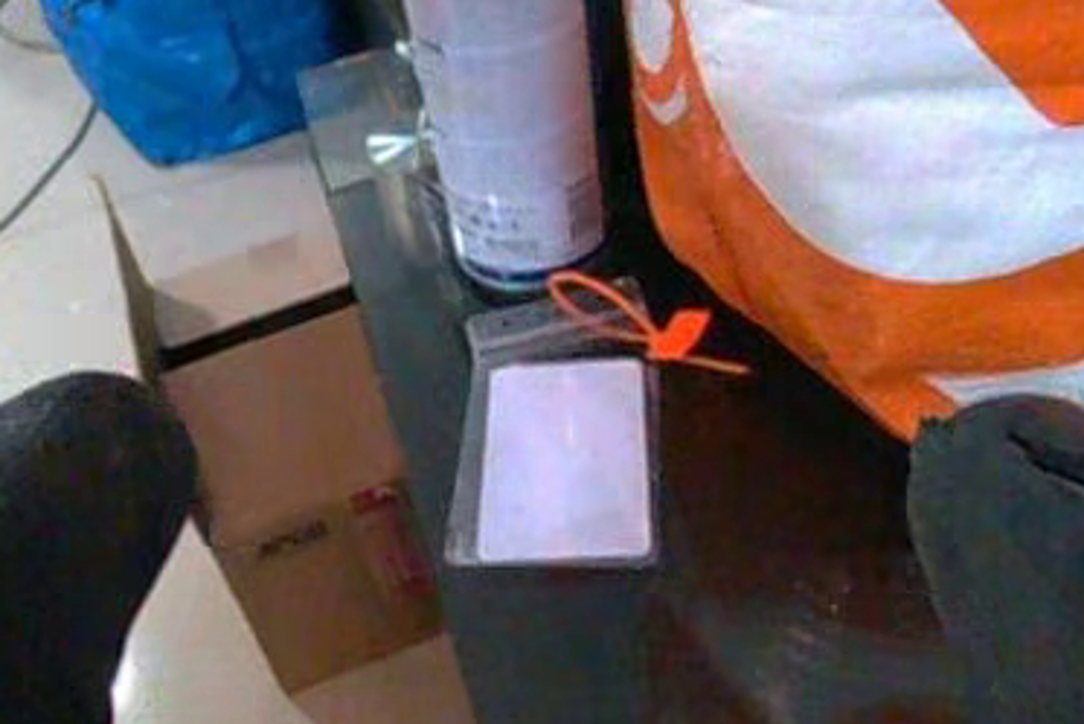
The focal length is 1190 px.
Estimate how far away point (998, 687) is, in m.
0.085
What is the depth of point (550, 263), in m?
0.418
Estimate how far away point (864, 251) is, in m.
0.289
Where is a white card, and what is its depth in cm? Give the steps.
Position in the image: (568, 425)
Endpoints: (483, 464), (646, 458)
Span in pixels = sqrt((646 - 483)**2 + (464 - 458)**2) = 163 px
Physical span ~ 5.0 cm
Distance from the camera = focal length * physical span / span in pixels = 1190 * 5.0 / 163 = 36.5 cm
